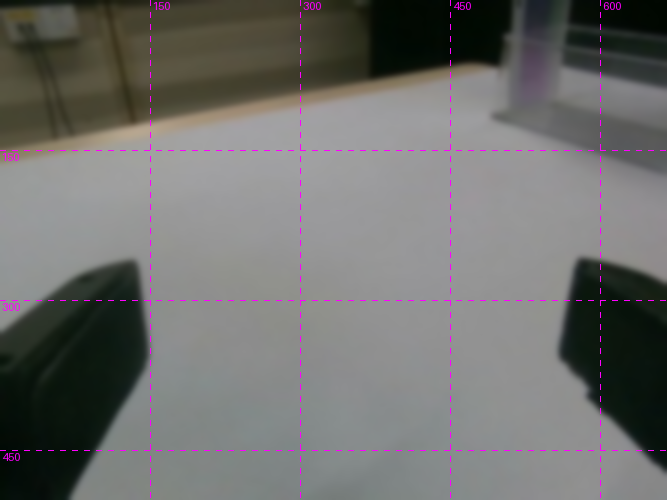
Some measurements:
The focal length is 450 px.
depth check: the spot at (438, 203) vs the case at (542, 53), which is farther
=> case at (542, 53)
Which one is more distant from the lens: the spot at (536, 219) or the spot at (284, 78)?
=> spot at (284, 78)
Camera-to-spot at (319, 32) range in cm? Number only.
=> 172.4
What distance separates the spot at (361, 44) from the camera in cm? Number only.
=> 188.2
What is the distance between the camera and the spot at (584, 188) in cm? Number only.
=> 32.9
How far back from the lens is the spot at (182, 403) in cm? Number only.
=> 17.3
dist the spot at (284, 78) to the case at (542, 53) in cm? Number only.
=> 147.4
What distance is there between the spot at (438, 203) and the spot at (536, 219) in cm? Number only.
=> 6.1
